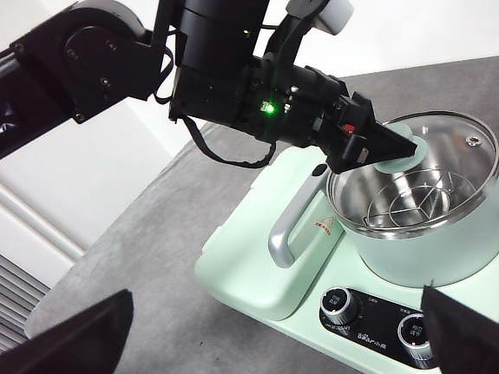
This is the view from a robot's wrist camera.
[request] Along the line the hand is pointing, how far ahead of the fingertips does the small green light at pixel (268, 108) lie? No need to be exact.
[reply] Looks like 20cm.
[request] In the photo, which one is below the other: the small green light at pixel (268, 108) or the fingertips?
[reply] The fingertips appear below the small green light at pixel (268, 108) in the photo.
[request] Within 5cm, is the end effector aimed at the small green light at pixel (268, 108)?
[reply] Yes
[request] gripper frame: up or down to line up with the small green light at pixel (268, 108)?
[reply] It's up in the gripper's frame.
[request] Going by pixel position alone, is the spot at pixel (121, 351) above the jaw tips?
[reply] No.
